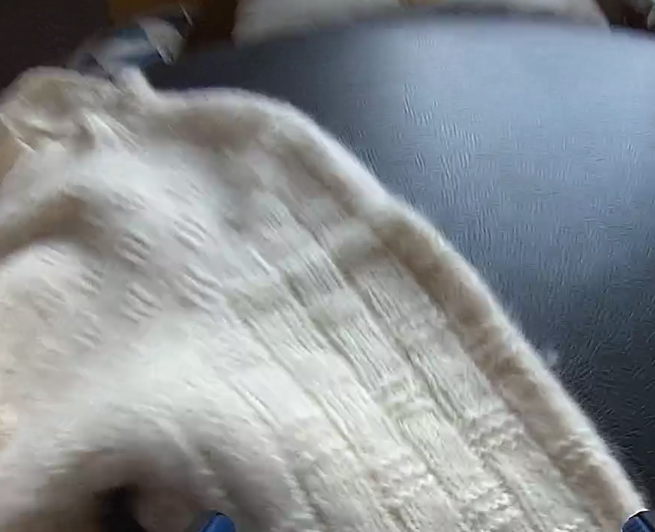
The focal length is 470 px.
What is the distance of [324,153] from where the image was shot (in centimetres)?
19.8

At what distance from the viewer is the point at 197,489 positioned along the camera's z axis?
115 millimetres

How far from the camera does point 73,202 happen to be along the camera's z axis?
0.615 ft

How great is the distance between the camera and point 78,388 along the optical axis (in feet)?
0.464

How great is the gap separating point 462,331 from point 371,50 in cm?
22.3

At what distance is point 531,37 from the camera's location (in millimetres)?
282

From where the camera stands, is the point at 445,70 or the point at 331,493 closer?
the point at 331,493

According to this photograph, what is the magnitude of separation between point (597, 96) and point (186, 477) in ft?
0.904

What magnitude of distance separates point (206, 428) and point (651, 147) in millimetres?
241

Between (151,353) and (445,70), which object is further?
(445,70)

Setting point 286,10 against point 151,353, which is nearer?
point 151,353

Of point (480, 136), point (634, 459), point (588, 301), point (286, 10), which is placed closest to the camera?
point (634, 459)

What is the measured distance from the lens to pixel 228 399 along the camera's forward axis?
0.427ft

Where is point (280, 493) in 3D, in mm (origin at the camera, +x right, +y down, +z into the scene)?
(-15, 59, 114)

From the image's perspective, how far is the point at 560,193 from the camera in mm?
187

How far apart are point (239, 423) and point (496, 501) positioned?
0.076 m

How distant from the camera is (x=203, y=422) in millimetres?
124

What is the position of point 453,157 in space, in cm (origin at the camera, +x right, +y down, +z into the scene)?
(5.7, -5.3, 21.2)

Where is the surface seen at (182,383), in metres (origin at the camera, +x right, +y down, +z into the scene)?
(-0.044, 0.033, 0.133)

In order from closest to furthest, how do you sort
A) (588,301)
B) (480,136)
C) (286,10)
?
(588,301) → (480,136) → (286,10)

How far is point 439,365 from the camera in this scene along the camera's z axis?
0.140m

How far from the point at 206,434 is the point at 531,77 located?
0.255 m

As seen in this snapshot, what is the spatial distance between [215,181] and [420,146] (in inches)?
3.81
